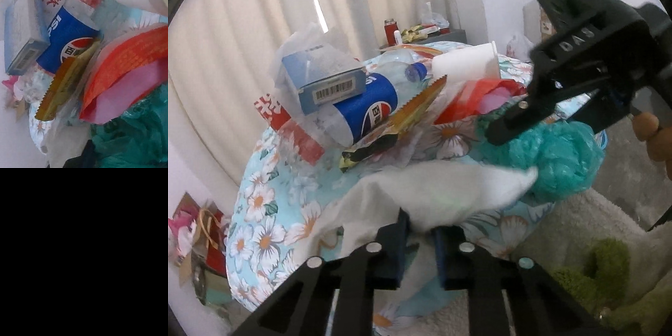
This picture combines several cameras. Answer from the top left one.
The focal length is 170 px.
**What's the camera depth reading for the spot at column 46, row 8? (Unit: centimetres) Leave out the unit.**
23.2

**Pick the farther one: the spot at column 12, row 41 or the spot at column 7, row 113.**
spot at column 7, row 113

**i need the depth for the spot at column 106, row 142
(Unit: centimetres) Leave out the unit.**
9.7

**what depth is the spot at column 12, row 133 at
(Unit: centimetres) Leave out the unit.**
139.9

**How far is the spot at column 81, row 44 from where the picture was taken? (Unit: centimetres) Leave out the unit.**
19.9

